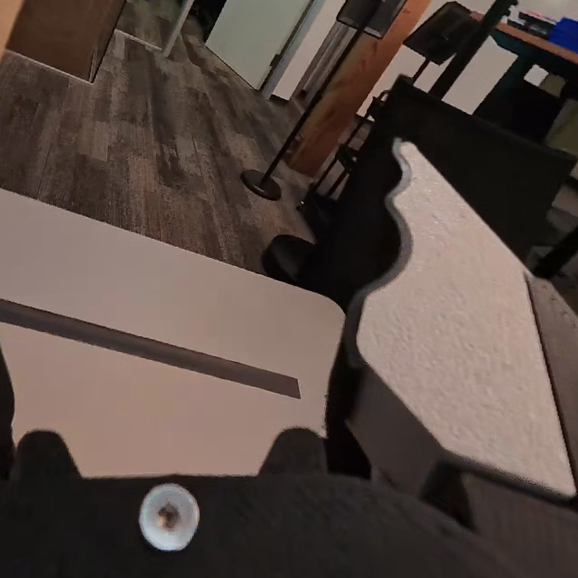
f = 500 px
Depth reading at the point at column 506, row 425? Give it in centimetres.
7.5
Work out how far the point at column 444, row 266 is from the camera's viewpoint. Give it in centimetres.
9.4
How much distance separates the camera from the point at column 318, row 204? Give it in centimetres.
265.5
